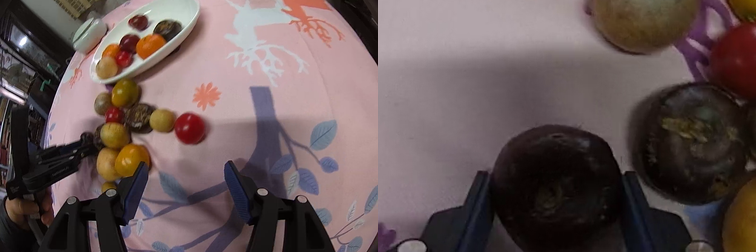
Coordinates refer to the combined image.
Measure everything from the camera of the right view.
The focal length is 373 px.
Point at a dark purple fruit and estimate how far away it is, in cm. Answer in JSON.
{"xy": [555, 198], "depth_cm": 10.5}
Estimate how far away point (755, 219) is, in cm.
10.6
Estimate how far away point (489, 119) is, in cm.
13.1
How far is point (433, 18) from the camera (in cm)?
14.0
